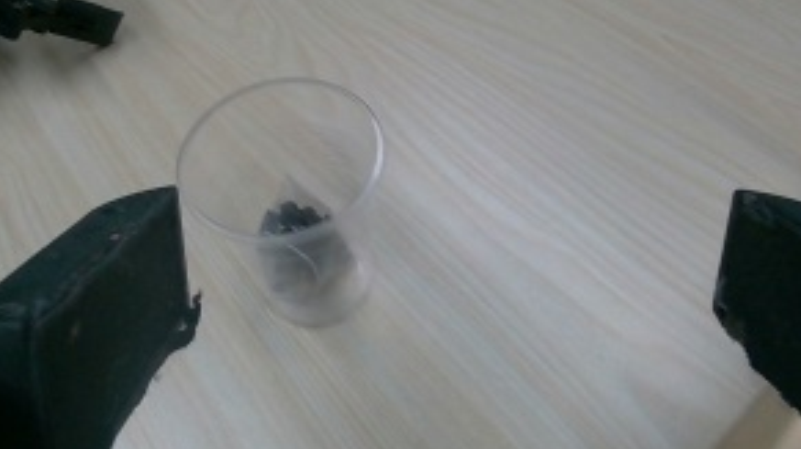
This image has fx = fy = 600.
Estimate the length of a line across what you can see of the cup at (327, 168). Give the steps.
Physical size ≈ 6.7 cm
Opposite edges: (235, 248), (379, 124)
Apparent size = √((379 − 235)² + (248 − 124)²) = 190 px
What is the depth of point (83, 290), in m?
0.064
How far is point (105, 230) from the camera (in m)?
0.074
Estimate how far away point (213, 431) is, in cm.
23.8
